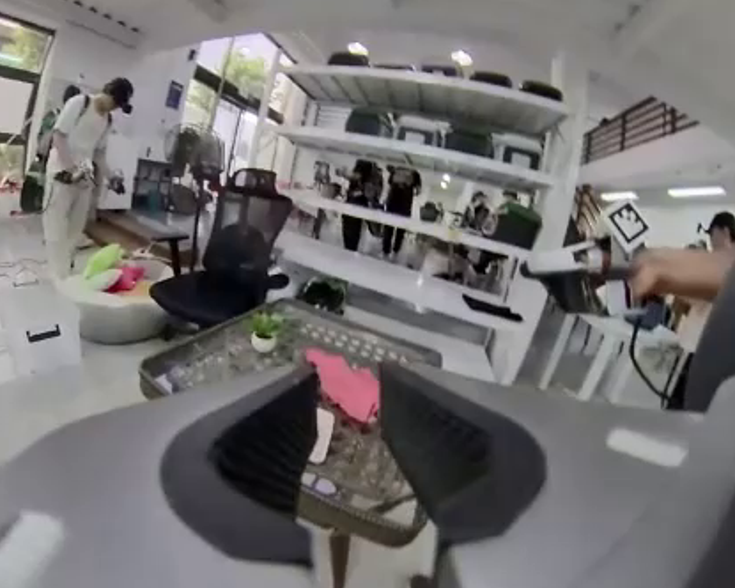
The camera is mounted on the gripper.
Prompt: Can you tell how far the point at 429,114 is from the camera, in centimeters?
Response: The point at 429,114 is at a depth of 169.2 cm.

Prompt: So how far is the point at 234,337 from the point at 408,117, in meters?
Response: The distance from the point at 234,337 to the point at 408,117 is 1.594 m.

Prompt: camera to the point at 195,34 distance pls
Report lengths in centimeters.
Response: In camera coordinates, the point at 195,34 has a depth of 185.4 cm.

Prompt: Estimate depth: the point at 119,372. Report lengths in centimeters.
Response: Looking through the camera, the point at 119,372 is about 107.8 cm away.

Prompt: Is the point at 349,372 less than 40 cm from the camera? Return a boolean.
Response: false

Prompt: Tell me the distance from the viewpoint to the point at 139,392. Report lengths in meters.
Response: The range from the camera to the point at 139,392 is 1.048 m.

